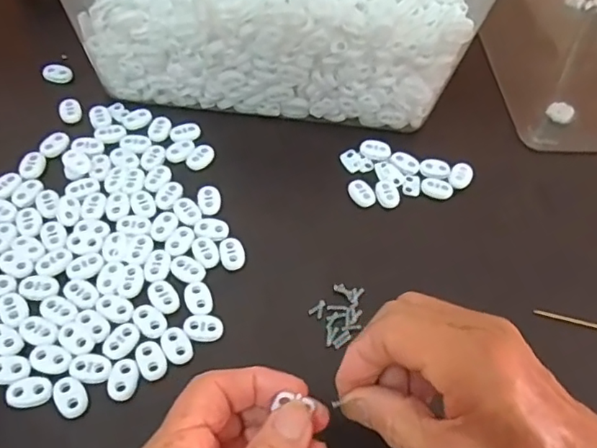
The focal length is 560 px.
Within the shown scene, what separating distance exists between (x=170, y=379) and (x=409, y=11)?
0.907 feet

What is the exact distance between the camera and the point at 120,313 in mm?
328

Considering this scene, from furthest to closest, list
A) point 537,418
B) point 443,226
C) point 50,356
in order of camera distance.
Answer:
point 443,226 → point 50,356 → point 537,418

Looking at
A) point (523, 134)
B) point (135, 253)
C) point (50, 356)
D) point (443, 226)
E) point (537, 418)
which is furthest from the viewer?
point (523, 134)

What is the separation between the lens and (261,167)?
40.7cm

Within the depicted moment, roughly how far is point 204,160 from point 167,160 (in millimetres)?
26

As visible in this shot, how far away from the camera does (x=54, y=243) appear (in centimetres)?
35.3

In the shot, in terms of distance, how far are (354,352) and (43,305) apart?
7.58 inches

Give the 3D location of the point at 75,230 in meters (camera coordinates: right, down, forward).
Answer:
(-0.143, 0.004, 0.360)

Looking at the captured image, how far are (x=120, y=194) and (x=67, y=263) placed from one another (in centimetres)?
6.0

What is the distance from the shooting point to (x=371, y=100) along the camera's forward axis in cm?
41.4

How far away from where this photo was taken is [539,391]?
0.207 m

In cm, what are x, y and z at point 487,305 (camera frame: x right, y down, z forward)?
(12.7, 5.5, 37.8)

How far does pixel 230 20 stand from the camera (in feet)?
1.187

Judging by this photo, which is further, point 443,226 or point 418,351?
point 443,226

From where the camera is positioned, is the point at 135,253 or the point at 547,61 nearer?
the point at 135,253

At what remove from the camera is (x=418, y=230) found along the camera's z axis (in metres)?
0.391

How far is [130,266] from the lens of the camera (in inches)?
13.66

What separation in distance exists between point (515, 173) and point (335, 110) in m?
0.147

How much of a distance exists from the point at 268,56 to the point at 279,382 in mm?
231

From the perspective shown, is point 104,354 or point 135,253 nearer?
point 104,354

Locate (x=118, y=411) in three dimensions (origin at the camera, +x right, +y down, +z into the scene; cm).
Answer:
(-9.6, 10.0, 29.9)

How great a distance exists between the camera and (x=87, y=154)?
15.47 inches
